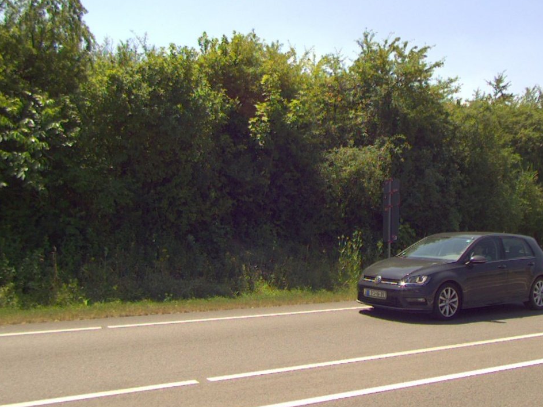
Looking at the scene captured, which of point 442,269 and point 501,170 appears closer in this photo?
point 442,269

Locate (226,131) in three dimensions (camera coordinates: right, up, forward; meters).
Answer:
(-1.32, 2.02, 16.73)

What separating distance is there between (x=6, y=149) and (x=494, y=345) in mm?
11294

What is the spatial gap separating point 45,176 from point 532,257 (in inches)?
404

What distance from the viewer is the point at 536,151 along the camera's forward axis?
24477 mm

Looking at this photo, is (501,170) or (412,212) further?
(501,170)

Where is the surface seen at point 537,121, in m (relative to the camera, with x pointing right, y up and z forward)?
(10.88, 3.23, 23.17)

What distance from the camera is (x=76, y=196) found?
45.3 feet

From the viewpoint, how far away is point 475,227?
838 inches

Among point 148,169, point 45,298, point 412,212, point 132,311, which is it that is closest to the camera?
point 132,311

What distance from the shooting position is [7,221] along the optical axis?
42.5ft

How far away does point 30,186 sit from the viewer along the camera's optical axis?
1327cm

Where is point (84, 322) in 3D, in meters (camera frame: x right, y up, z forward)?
(-2.83, -1.72, 8.52)

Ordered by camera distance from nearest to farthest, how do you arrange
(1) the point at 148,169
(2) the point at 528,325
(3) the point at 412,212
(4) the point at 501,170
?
(2) the point at 528,325, (1) the point at 148,169, (3) the point at 412,212, (4) the point at 501,170

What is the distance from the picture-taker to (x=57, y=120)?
519 inches

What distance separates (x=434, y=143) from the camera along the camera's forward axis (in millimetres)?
20372

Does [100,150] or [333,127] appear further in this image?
[333,127]

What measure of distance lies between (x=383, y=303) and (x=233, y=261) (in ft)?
14.1

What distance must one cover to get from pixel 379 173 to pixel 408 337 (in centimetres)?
1055

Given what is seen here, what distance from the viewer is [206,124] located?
49.9 feet

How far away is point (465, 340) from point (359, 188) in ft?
33.7

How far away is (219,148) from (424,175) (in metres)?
6.71

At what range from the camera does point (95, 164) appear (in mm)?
13170
